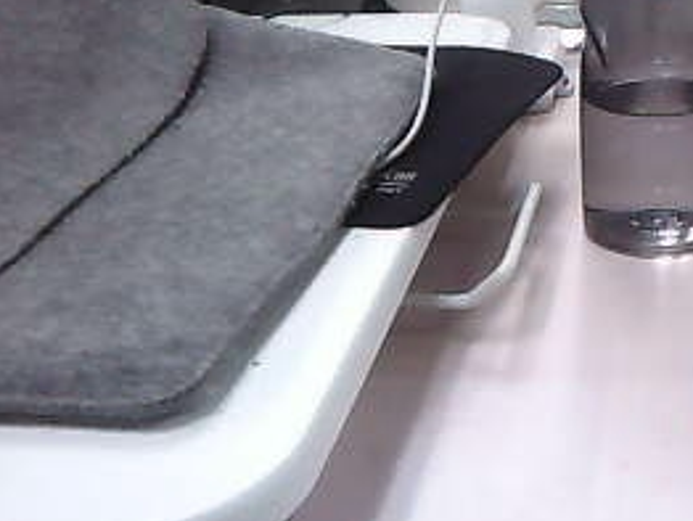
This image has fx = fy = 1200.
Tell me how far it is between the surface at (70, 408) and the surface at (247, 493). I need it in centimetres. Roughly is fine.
They're about 6 cm apart.

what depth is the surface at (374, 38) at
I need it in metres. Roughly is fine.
About 0.67 m from the camera.

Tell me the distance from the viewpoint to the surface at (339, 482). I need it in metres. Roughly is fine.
Close to 0.41 m.

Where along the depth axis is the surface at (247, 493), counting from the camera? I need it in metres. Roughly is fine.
About 0.32 m.

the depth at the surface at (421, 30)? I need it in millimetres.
I'd say 678 mm.

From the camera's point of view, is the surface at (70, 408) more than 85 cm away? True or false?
False.

